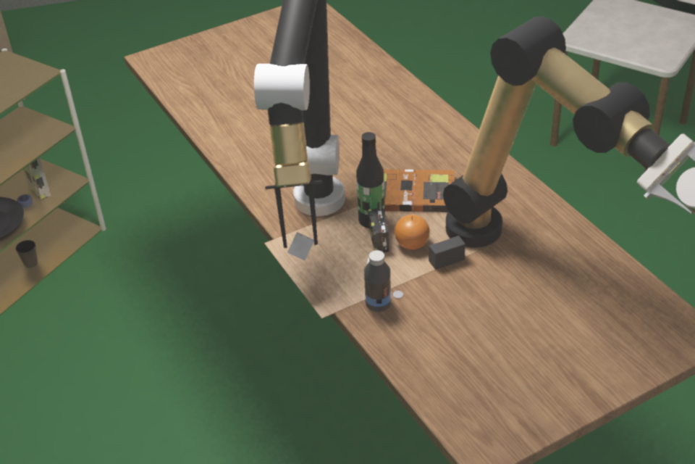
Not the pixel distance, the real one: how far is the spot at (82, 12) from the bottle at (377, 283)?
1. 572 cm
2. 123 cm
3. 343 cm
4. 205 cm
3.
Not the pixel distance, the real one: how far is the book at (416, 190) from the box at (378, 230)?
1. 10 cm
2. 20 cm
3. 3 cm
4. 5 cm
2.
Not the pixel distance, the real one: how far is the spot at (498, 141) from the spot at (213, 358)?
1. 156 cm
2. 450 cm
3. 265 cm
1.
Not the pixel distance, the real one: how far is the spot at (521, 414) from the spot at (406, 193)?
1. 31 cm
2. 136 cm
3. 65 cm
3.
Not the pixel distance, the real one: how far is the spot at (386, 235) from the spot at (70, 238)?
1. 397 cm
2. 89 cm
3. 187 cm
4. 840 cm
3.
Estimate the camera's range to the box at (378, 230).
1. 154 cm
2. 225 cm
2.
